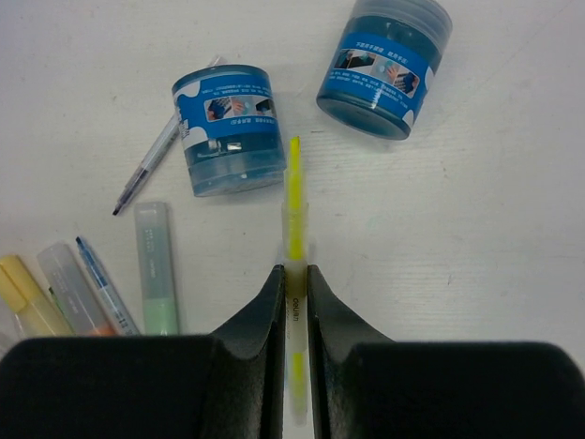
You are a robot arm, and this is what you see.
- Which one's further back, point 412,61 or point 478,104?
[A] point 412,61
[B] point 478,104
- B
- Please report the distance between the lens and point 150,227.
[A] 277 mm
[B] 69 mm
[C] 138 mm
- A
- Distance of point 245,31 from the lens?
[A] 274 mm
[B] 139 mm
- A
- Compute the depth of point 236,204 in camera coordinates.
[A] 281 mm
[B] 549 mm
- A
